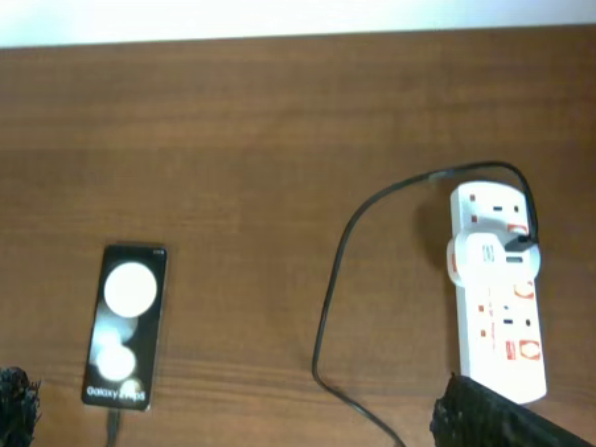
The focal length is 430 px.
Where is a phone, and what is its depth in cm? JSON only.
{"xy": [130, 295], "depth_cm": 44.9}
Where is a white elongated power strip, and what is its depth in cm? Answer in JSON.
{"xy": [502, 363], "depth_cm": 38.3}
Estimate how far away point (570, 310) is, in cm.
41.6
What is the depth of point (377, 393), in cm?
40.9
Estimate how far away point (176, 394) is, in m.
0.42
